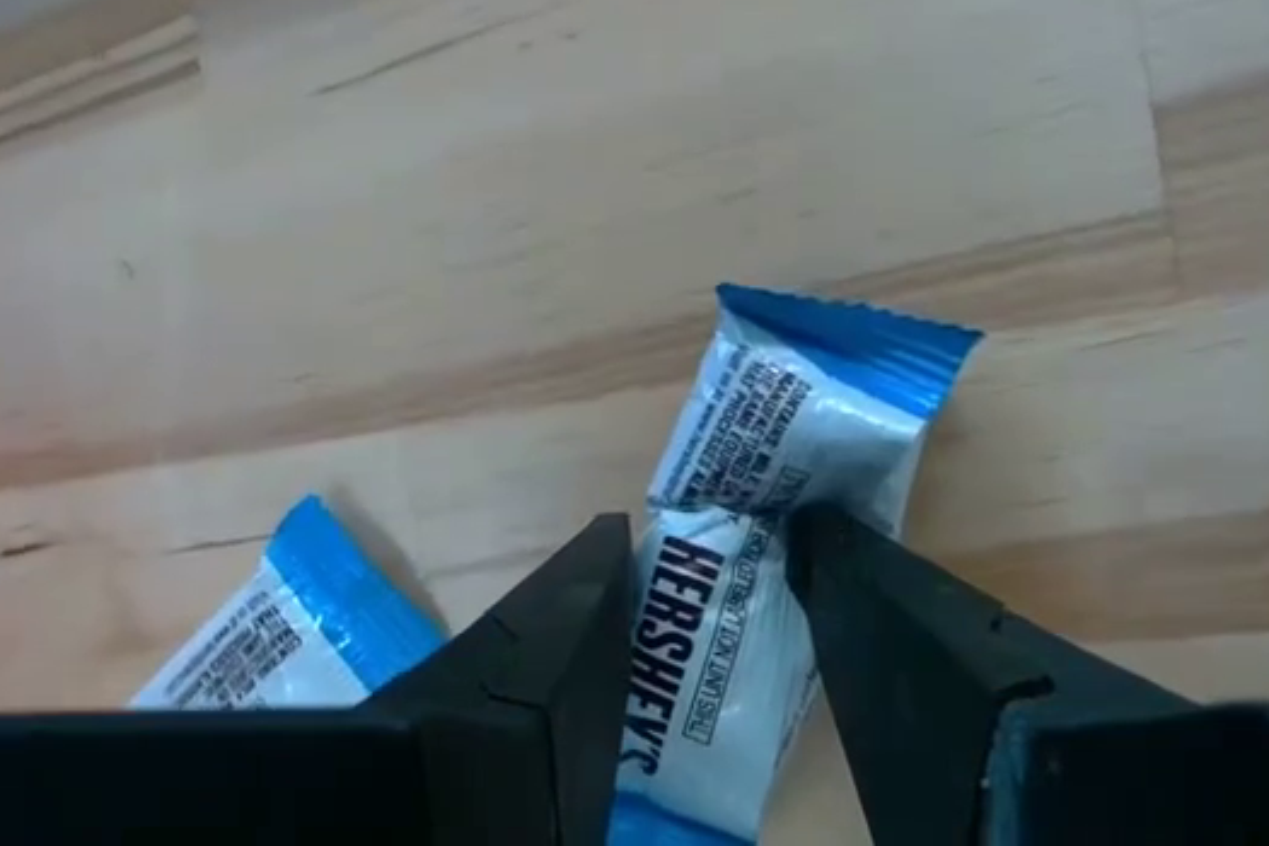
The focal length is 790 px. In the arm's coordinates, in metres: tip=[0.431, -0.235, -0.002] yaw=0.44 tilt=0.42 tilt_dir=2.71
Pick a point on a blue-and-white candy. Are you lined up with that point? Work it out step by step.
Blue-and-white candy: at (769, 520)
Spot straight below the gripper: (734, 546)
Error right in the image ≈ 0.006 m
Error up in the image ≈ 0.006 m
Image right, in the arm's axes = (cos(yaw), sin(yaw)) = (cos(0.44), sin(0.44)) = (0.905, 0.426)
Image up, in the arm's axes = (-sin(yaw), cos(yaw)) = (-0.426, 0.905)
Move = error right * image right + error up * image up = 0.006 * (0.905, 0.426) + 0.006 * (-0.426, 0.905) = (0.003, 0.008) m
Goal = tip + move = (0.431, -0.235) + (0.003, 0.008) = (0.434, -0.227) m
Distance to move = sqrt(0.003^2 + 0.008^2) = 0.009 m
Lined up (within 0.02 m)? 0.009 < 0.02, so yes
